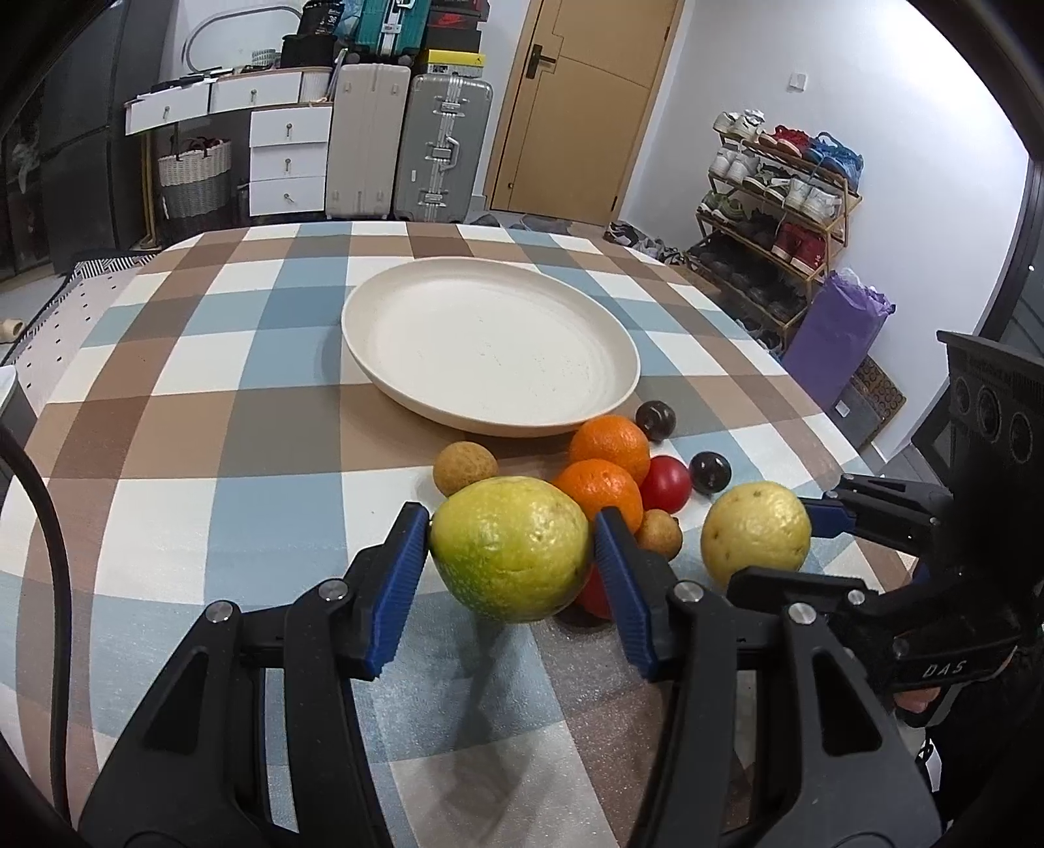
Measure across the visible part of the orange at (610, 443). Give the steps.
Physical span ≈ 4.2 cm
Endpoints: (576, 432), (649, 457)
Span in the image = √((649 - 576)² + (457 - 432)²) = 77 px
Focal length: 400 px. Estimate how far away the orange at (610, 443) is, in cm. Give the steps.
Distance from the camera = focal length · physical span / span in the image = 400 · 4.2 / 77 = 21.8 cm
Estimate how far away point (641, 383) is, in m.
0.329
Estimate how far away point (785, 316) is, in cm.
139.6
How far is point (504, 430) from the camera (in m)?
0.217
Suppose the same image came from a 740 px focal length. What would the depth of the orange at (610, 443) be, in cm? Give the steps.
Distance from the camera = focal length · physical span / span in the image = 740 · 4.2 / 77 = 40.4 cm
